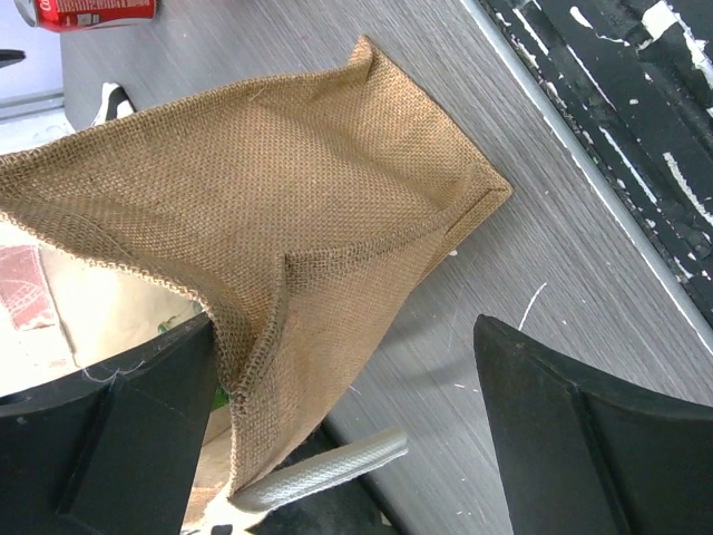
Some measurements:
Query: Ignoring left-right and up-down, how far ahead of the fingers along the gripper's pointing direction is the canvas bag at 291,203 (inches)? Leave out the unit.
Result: 3.1
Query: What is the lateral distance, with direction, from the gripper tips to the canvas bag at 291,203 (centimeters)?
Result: left: 3.0
